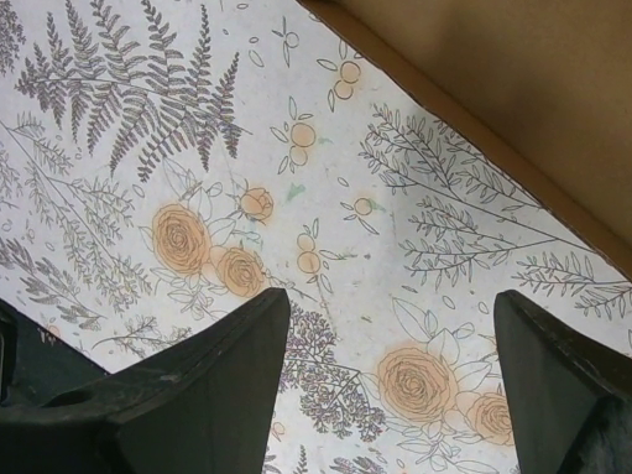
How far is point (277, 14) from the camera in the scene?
0.240 metres

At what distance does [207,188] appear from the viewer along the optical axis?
0.934ft

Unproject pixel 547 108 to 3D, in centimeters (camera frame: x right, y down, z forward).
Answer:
(8.7, -4.9, 19.1)

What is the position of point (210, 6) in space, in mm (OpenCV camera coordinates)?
(-48, -107, 257)

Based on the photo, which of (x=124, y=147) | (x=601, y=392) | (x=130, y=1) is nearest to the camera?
(x=601, y=392)

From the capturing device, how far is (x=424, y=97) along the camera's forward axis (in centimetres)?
19.3

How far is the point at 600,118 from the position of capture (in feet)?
0.599

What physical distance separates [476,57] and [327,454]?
21.5 cm

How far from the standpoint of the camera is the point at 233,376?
0.334ft

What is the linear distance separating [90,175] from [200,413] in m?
0.269

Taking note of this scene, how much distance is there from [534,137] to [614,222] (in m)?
0.044

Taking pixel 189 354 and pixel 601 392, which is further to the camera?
pixel 189 354

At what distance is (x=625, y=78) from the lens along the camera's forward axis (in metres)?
0.175

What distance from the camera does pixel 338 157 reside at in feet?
0.796

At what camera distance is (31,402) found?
41.4 cm

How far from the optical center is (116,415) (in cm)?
6.6

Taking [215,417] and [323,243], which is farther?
[323,243]

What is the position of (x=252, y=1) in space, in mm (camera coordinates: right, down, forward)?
(-27, -105, 245)

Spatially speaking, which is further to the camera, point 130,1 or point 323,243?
point 130,1

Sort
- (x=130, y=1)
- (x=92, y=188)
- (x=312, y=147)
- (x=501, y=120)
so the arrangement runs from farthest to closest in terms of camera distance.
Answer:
(x=92, y=188), (x=130, y=1), (x=312, y=147), (x=501, y=120)

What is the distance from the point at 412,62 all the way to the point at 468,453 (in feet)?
0.591

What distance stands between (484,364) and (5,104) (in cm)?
31.3

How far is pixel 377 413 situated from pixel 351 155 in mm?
129
